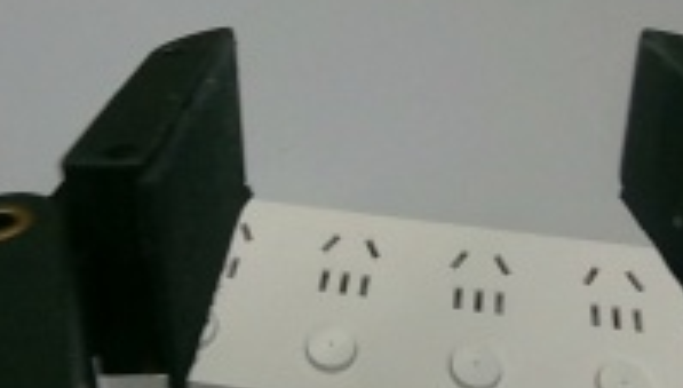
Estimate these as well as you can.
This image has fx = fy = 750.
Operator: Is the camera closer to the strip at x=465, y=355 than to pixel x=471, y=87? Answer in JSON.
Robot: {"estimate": true}
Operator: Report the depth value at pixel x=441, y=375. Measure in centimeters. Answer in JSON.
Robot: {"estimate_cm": 21.9}
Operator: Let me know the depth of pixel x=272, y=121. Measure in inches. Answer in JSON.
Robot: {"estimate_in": 12.9}
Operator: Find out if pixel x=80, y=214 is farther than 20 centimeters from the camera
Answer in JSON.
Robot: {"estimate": false}
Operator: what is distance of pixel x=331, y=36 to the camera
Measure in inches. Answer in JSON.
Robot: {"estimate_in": 14.4}
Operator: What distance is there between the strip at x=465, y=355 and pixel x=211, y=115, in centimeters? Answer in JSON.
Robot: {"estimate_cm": 14.6}
